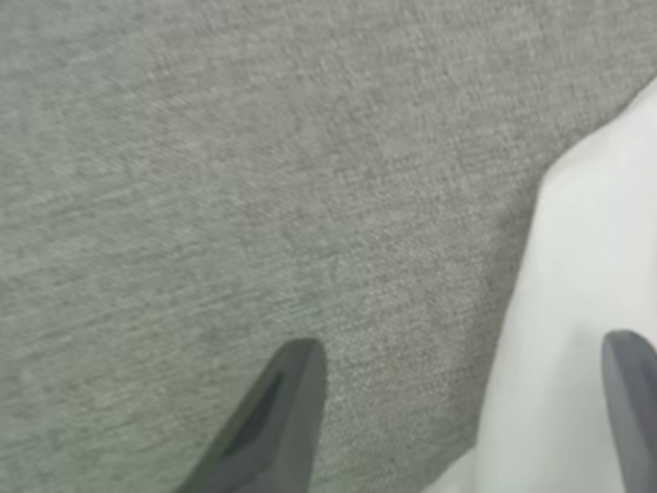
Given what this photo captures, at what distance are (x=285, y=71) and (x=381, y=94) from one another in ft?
0.06

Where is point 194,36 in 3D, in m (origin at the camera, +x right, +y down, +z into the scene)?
(-0.023, -0.038, 0.139)

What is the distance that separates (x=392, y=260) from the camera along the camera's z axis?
132mm

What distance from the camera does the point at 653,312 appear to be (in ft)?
0.38

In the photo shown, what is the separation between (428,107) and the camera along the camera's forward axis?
0.14 metres

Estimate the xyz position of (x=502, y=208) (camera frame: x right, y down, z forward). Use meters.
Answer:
(0.033, -0.008, 0.133)

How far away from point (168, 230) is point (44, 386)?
0.03m

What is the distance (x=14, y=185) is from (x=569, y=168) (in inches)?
3.79

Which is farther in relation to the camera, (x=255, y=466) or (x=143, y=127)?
(x=143, y=127)

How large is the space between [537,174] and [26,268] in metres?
0.09

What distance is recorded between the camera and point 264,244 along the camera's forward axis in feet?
0.43

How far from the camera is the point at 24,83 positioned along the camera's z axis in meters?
0.14

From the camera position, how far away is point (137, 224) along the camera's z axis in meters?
0.13

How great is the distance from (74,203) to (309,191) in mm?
40

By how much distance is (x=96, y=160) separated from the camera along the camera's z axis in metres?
0.14

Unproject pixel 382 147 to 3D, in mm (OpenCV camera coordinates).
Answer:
(10, -19, 135)

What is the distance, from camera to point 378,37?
139mm

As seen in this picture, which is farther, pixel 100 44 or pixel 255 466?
pixel 100 44

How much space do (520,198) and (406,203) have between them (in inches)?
0.88

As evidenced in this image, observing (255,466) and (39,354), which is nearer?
(255,466)

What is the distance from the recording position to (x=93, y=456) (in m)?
0.13
